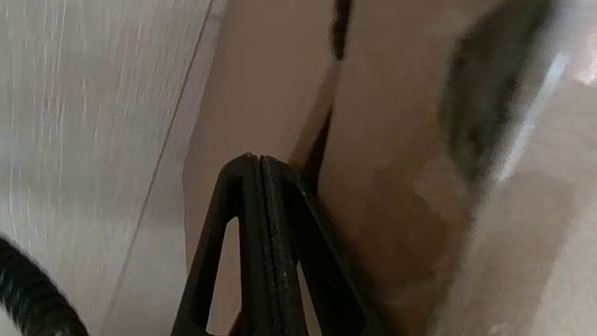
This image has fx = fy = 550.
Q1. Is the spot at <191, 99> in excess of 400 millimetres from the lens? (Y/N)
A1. N.

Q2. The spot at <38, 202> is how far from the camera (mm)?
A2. 269 millimetres.

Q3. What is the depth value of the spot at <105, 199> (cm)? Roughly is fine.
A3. 28 centimetres.

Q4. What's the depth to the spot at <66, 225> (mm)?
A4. 285 millimetres.

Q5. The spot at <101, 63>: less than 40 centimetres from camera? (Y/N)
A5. Y.

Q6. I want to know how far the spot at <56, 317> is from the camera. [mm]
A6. 186 millimetres.

